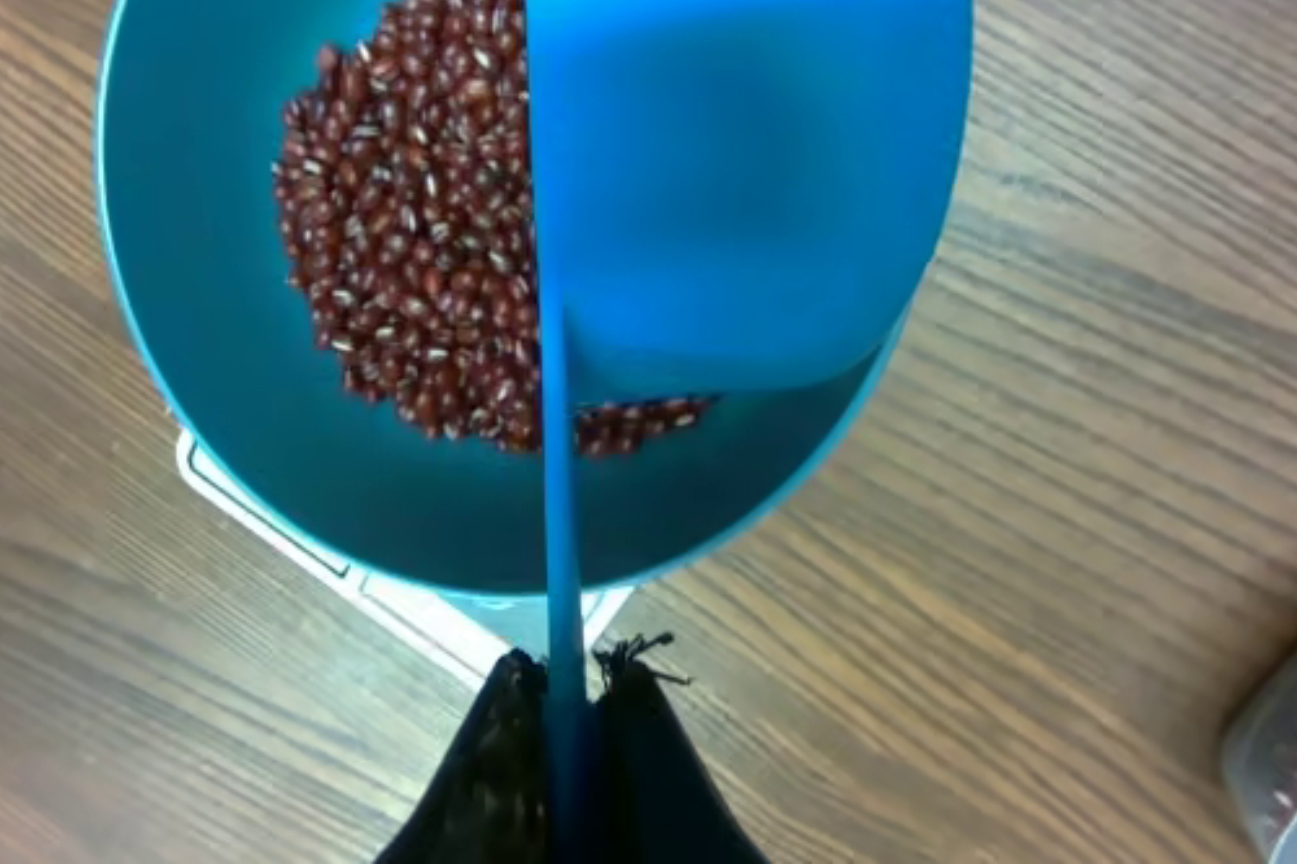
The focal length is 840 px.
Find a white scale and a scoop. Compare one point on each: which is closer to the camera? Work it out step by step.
White scale: at (463, 629), depth ≈ 27.4 cm
Scoop: at (750, 55), depth ≈ 8.3 cm
Depths: 8.3 < 27.4
Closer: scoop
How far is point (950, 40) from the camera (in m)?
0.087
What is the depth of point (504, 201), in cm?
21.1
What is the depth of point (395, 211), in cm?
21.0
